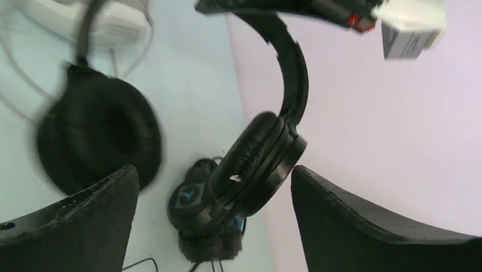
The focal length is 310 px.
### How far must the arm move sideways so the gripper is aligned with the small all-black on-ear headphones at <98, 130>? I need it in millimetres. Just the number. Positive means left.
59

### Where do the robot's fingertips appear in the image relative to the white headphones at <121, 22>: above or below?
below

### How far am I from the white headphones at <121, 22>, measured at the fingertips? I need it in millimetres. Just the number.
296

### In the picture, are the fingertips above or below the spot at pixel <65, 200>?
above

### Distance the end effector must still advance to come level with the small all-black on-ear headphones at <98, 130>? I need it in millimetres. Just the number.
20

